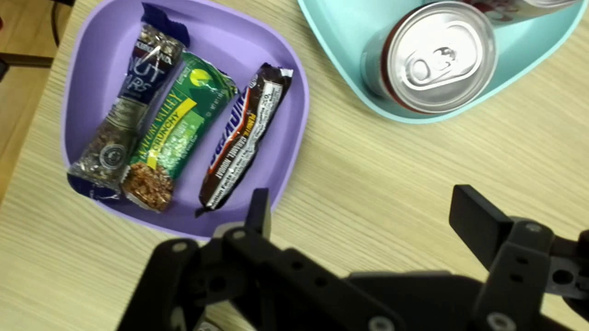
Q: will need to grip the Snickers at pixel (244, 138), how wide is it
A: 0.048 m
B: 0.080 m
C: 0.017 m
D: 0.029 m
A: D
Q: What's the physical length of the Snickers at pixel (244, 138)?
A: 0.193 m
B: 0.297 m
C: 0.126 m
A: C
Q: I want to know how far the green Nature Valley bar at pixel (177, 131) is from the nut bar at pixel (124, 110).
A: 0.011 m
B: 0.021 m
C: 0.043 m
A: C
